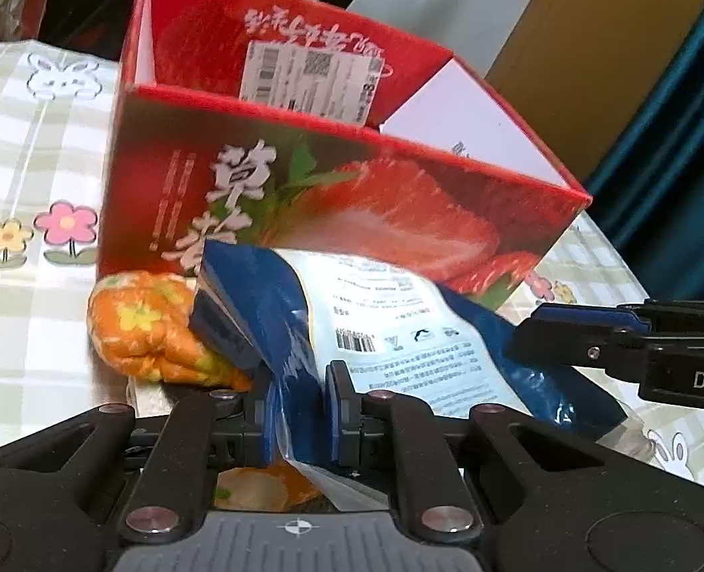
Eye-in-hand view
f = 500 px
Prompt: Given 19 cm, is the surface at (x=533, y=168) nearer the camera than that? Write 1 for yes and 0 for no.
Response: 0

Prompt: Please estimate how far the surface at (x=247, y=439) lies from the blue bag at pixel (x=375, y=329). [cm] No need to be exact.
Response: They're about 9 cm apart.

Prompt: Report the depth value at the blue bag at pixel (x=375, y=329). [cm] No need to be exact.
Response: Somewhere near 18 cm.

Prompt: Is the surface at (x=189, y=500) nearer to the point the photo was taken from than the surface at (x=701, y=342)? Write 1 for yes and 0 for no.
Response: 1

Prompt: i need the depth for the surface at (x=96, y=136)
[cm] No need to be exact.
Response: That's 34 cm.

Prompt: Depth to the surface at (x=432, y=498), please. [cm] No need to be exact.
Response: Maybe 7 cm.

